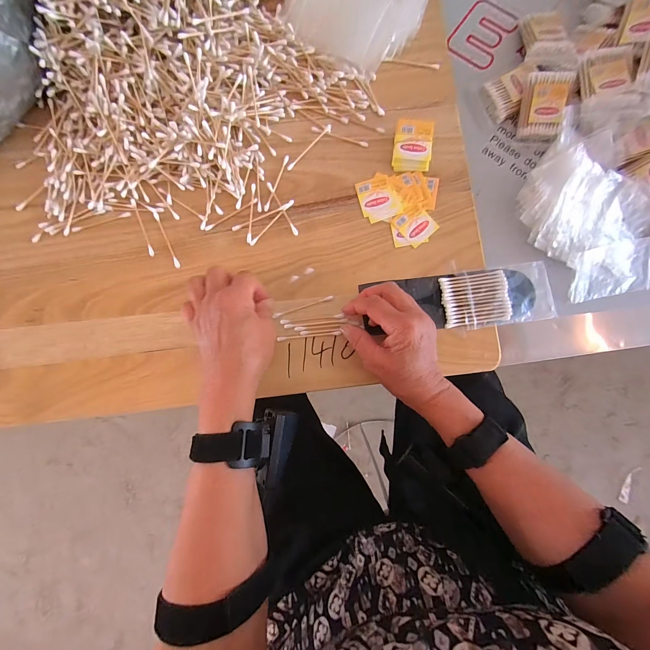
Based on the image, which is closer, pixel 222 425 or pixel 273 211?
pixel 222 425

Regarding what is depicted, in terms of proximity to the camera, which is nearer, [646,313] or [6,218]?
[6,218]

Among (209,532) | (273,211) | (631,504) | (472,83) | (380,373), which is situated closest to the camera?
(209,532)

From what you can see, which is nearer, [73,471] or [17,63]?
[17,63]

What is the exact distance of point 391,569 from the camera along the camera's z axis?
10.80 inches

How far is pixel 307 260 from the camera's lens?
1.156 feet

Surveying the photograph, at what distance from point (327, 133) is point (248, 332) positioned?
0.26 metres

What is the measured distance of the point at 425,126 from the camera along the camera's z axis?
346 millimetres

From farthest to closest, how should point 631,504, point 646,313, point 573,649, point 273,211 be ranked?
point 631,504 > point 646,313 > point 273,211 > point 573,649

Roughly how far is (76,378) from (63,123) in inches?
11.93

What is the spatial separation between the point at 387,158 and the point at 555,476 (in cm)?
35.7

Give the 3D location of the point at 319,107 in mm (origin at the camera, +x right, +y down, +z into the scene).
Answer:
(-6, -259, 365)

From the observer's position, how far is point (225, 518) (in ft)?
0.77

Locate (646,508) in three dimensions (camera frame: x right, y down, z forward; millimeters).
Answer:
(827, 473, 787)

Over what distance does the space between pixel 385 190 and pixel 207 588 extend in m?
0.40

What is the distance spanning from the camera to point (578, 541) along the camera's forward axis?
0.22 m

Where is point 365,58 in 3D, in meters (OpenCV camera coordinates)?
(0.047, -0.312, 0.357)

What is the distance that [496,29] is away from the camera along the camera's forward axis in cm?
42.9

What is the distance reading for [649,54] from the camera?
1.156 ft

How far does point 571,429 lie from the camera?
82.3 cm

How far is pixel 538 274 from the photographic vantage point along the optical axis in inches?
13.80

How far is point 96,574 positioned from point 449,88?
1328mm

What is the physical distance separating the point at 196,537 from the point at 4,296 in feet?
1.19
